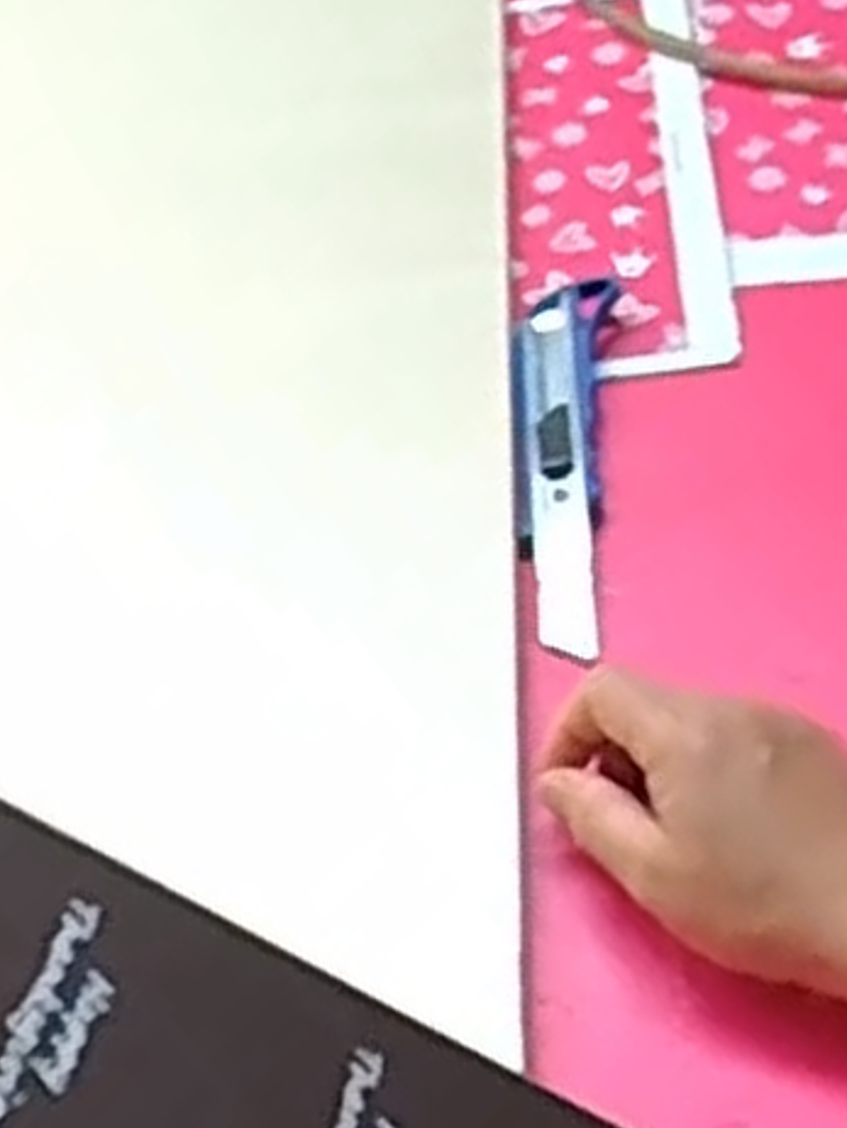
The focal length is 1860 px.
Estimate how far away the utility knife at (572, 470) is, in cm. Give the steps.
Edge pixels: (567, 284), (548, 651)
Physical size across the view ~ 15.0 cm
Apparent size = sqrt((567 - 548)**2 + (651 - 284)**2) = 367 px
Distance from the camera = focal length * physical size / apparent size = 1860 * 15.0 / 367 = 76.0 cm
